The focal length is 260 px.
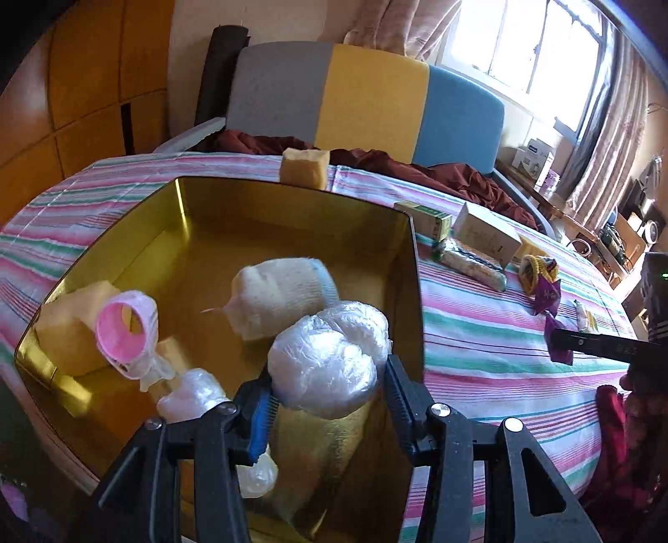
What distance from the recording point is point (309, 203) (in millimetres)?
255

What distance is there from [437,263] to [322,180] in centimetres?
18.5

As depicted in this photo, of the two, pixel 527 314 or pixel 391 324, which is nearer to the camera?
pixel 391 324

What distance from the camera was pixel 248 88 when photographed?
72.4cm

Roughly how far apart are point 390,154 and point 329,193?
78.8 cm

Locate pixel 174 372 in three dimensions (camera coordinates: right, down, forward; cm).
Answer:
(-10.6, 5.5, 14.3)

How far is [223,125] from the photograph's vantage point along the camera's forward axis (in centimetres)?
80.8

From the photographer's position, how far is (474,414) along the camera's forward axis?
159 millimetres

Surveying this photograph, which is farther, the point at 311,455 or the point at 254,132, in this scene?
the point at 254,132

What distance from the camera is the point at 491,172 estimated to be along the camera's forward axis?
86.1 cm

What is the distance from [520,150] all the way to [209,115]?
1.581 meters

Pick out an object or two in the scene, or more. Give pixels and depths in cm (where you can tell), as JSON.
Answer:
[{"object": "gold-lined box", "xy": [292, 201], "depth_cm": 25.7}, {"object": "white gauze roll", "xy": [280, 301], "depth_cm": 16.1}, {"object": "yellow sponge", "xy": [67, 334]}]

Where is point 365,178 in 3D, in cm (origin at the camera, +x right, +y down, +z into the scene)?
(6.0, -19.9, 41.7)

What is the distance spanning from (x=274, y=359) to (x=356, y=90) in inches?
39.22

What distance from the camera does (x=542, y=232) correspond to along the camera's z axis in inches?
23.11

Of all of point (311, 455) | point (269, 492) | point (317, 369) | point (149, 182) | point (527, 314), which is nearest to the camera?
point (317, 369)

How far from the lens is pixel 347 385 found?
3.55 inches

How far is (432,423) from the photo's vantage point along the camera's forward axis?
7.0 cm
